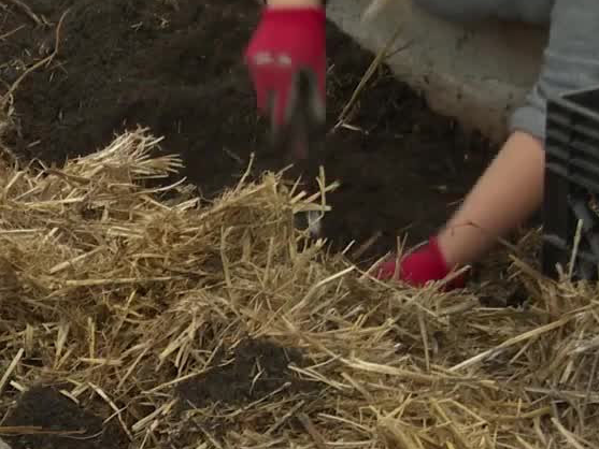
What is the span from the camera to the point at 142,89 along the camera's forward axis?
303 centimetres

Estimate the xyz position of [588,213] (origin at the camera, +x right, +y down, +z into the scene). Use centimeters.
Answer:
(40, -2, 227)

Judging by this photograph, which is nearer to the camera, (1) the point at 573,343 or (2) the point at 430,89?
(1) the point at 573,343

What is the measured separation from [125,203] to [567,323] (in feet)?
2.49

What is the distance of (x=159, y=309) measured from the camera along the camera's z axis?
7.13 ft

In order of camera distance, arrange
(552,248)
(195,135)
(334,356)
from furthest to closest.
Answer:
(195,135) > (552,248) > (334,356)

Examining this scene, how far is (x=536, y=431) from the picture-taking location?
6.14 ft

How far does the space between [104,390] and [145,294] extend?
0.24m

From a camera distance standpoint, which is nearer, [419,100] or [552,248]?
[552,248]

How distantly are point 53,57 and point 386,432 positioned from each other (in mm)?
1645

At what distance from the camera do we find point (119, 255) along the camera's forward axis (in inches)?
89.4

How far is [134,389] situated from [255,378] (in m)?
0.17

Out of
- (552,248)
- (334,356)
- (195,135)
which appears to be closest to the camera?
(334,356)

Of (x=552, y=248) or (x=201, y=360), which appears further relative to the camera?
(x=552, y=248)

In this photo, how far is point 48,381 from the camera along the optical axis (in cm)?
202

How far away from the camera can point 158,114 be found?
299 centimetres

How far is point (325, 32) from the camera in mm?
3273

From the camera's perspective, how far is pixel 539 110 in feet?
8.60

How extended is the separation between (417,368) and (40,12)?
5.43 feet

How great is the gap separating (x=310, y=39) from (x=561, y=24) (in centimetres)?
52

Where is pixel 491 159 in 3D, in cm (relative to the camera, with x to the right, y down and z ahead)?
(36, -12, 303)

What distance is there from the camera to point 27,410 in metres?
1.90

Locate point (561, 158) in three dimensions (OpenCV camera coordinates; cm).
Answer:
(36, -9, 226)
